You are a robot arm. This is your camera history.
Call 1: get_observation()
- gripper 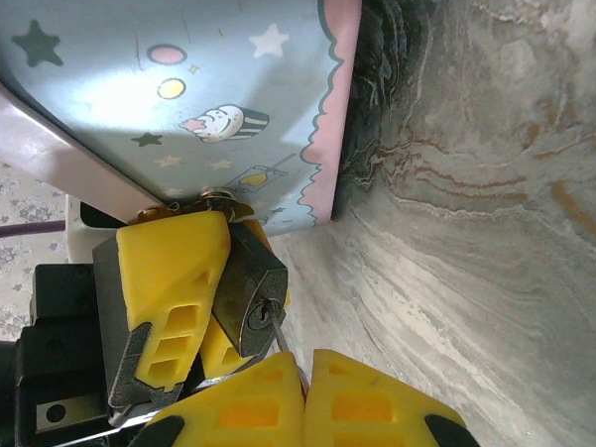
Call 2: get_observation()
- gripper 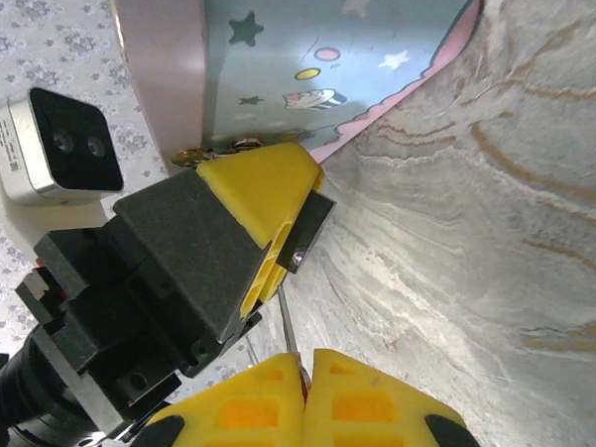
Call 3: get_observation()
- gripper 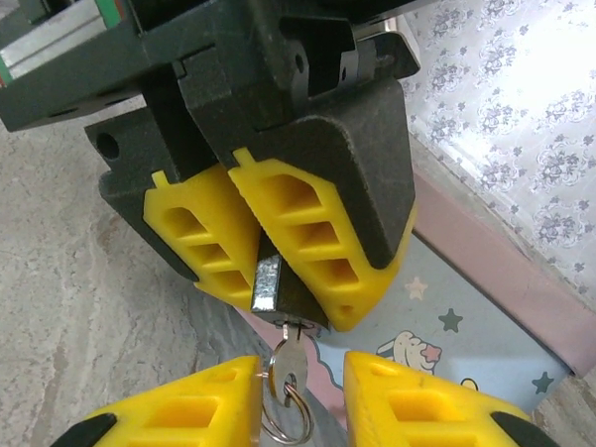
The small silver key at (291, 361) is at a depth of 101 millimetres.
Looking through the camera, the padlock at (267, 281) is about 94 millimetres away.
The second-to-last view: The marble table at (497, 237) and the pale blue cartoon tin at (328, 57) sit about 56 millimetres from each other.
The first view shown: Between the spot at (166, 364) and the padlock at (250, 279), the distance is 45 millimetres.
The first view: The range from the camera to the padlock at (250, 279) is 120 millimetres.
